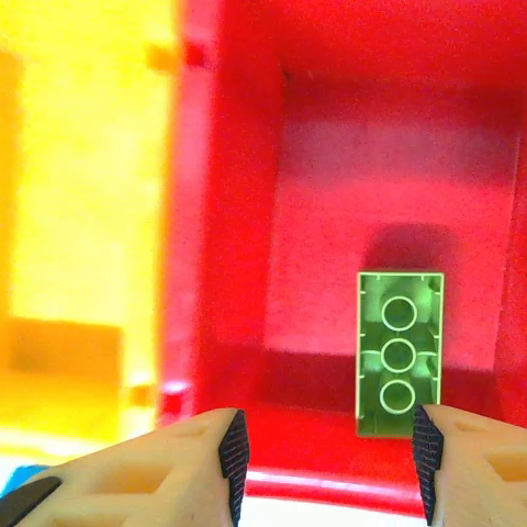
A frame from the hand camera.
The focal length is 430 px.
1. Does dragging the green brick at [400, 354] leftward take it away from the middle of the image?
no
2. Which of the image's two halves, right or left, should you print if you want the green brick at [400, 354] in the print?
right
